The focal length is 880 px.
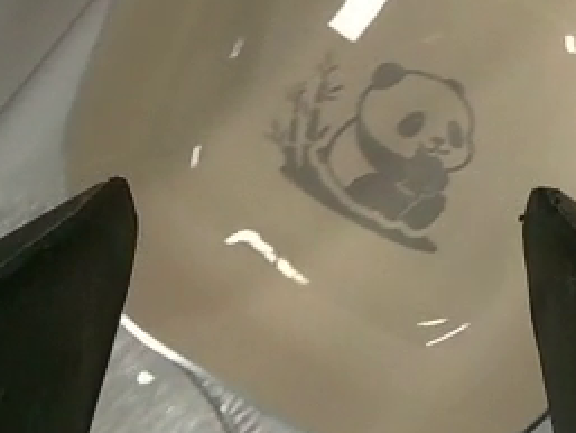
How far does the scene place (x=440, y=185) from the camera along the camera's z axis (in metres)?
0.239

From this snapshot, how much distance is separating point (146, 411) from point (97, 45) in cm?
12.0

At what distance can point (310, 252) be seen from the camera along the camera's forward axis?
253 millimetres

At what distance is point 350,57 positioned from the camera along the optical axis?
23.7 centimetres

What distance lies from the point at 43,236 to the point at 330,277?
0.465 ft

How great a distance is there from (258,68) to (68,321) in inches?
5.29

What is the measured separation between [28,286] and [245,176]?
0.148 metres

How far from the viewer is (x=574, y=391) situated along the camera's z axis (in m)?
0.118

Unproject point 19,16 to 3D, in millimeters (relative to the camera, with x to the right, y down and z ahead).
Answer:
(-78, -59, 259)

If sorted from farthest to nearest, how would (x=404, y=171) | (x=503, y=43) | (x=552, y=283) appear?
(x=404, y=171) → (x=503, y=43) → (x=552, y=283)

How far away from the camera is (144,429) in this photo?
296mm

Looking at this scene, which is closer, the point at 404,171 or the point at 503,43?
the point at 503,43

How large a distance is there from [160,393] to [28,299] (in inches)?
7.46

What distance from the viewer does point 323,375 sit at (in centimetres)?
25.5

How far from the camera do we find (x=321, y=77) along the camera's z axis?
0.241 m

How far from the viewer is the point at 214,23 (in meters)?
0.237

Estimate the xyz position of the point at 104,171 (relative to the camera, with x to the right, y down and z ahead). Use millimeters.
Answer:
(-52, -13, 257)

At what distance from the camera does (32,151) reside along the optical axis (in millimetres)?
282

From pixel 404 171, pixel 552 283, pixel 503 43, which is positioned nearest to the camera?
pixel 552 283

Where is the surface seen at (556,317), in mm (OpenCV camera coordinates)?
(39, 15, 128)

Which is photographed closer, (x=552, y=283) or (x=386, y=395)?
(x=552, y=283)

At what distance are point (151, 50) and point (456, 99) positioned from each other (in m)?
0.084
